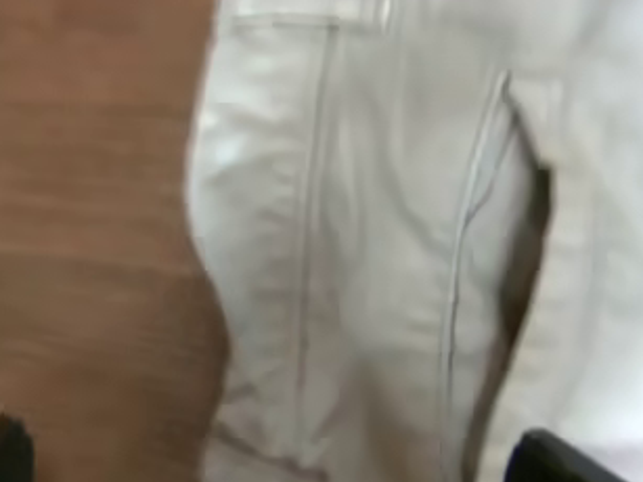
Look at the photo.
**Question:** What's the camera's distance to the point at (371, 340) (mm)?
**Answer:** 233 millimetres.

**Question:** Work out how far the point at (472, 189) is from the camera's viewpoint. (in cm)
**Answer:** Close to 23.0 centimetres.

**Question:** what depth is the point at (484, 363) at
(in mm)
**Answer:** Maybe 227 millimetres.

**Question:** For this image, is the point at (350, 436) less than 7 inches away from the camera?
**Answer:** No.

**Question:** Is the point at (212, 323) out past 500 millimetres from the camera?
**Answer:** No.

